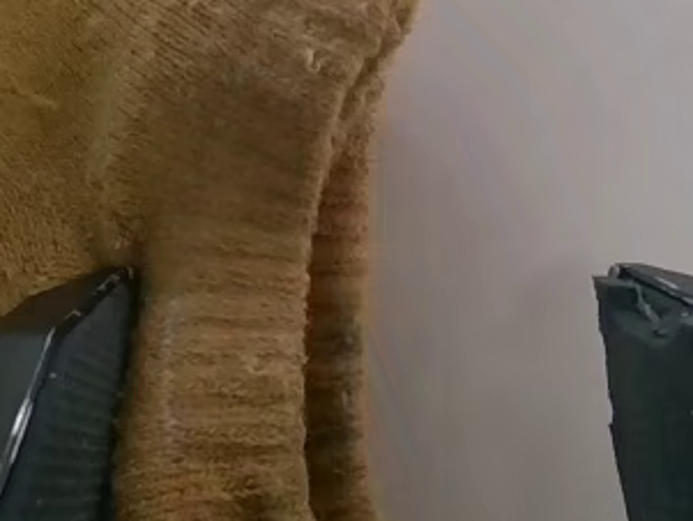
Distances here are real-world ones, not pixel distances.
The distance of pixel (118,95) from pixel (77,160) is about 0.9 cm.
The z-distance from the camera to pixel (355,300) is 9.8 cm.
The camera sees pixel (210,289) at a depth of 9.3 cm.
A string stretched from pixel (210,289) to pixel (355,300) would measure 1.6 cm.
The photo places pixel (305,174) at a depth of 9.2 cm.
